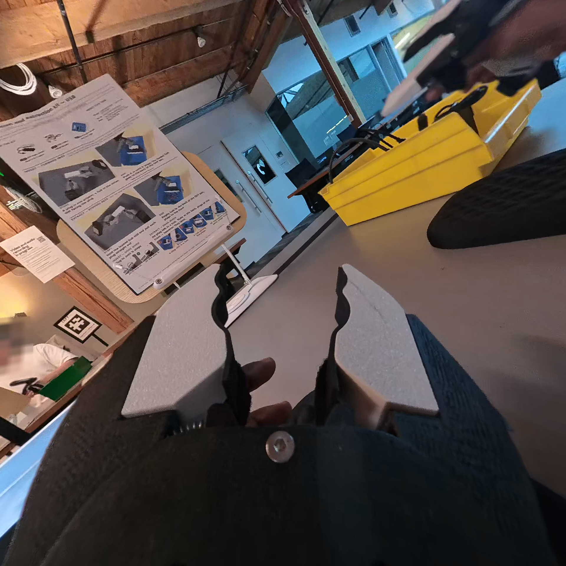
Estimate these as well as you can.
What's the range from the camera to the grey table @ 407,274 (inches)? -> 10.3 in.
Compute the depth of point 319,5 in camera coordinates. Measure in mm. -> 4591 mm.
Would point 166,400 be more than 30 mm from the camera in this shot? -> Yes.
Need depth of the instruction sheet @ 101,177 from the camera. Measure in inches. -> 19.8 in.
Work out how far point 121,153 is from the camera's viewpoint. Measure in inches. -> 20.6 in.
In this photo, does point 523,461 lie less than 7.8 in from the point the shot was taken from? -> Yes.
